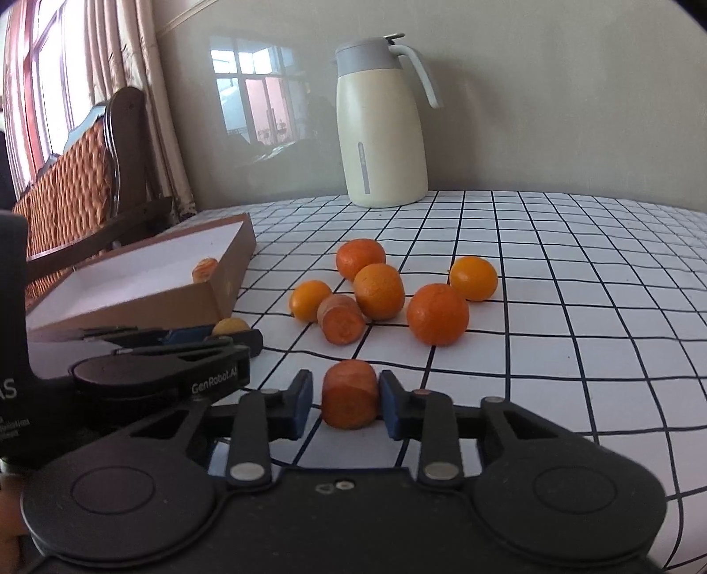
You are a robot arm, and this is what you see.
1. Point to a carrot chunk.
(350, 399)
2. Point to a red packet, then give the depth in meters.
not in the image
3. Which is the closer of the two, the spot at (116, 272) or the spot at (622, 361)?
spot at (622, 361)
